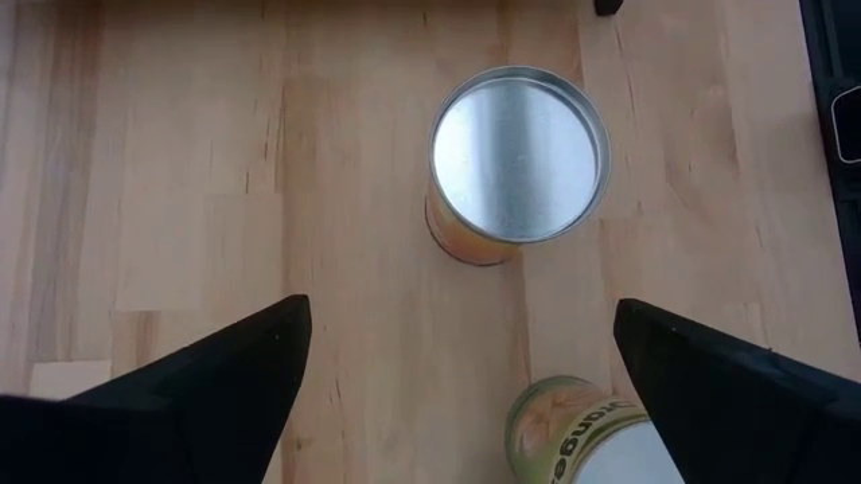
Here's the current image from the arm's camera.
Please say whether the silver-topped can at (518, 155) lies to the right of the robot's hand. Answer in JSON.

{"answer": true}

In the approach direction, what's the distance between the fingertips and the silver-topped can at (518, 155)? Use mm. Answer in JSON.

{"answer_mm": 67}

